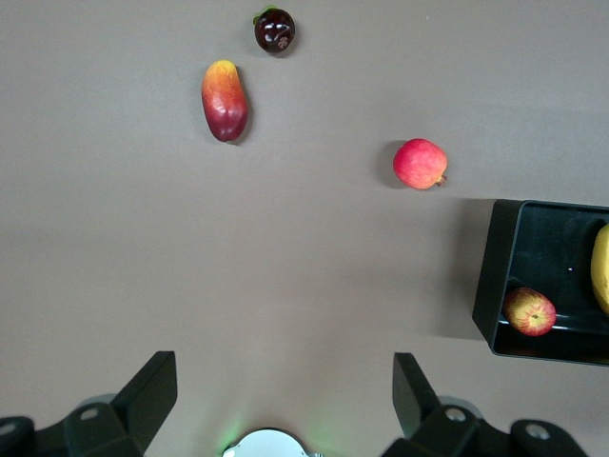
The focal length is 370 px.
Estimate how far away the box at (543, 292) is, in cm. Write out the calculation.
Actual size: about 25.5 cm
Endpoints: (538, 358), (552, 203)
Size in pixels = sqrt((552 - 538)^2 + (358 - 203)^2) = 156 px
Distance from the camera = focal length * actual size / size in pixels = 370 * 25.5 / 156 = 60.5 cm
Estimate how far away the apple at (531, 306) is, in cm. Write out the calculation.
Actual size: about 6.9 cm
Endpoints: (516, 329), (540, 294)
Size in pixels = sqrt((540 - 516)^2 + (329 - 294)^2) = 42 px
Distance from the camera = focal length * actual size / size in pixels = 370 * 6.9 / 42 = 60.8 cm
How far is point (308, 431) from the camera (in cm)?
72.4
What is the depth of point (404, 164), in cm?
55.4
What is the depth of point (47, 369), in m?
0.724
